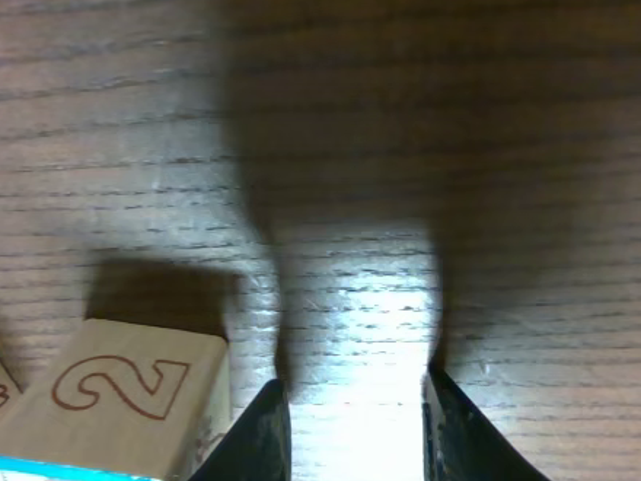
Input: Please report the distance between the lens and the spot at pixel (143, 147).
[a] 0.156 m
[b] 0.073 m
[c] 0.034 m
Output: [b] 0.073 m
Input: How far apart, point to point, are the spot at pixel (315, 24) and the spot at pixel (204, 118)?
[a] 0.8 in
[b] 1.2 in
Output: [a] 0.8 in
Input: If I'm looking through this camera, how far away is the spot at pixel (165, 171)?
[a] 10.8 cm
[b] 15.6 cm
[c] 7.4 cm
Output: [c] 7.4 cm
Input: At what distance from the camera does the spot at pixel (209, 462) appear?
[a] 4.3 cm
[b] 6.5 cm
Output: [b] 6.5 cm
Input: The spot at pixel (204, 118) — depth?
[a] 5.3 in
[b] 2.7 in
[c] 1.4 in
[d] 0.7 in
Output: [b] 2.7 in
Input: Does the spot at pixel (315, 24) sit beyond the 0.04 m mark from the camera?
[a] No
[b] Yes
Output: [b] Yes
